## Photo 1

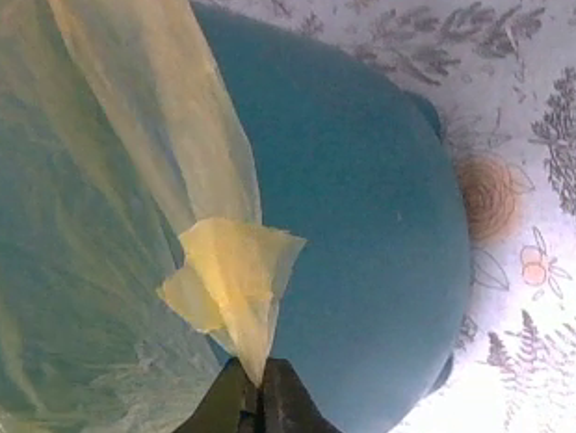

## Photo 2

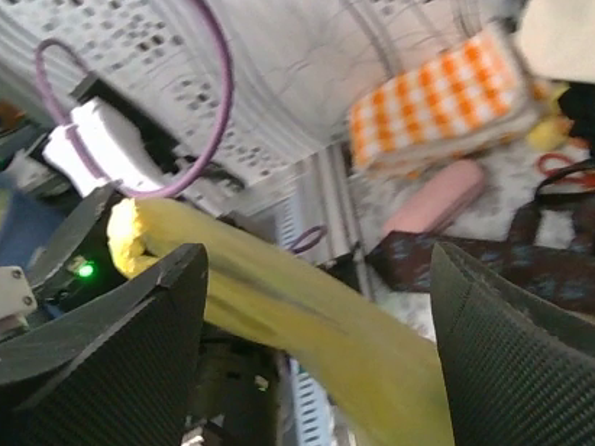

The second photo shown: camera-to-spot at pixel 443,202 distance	74.1 cm.
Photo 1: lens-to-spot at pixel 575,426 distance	30.9 cm.
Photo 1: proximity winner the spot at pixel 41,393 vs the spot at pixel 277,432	The spot at pixel 277,432.
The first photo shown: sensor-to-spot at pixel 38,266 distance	12.5 cm.
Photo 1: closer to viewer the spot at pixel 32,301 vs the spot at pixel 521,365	The spot at pixel 32,301.
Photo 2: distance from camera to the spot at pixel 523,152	73.9 cm.
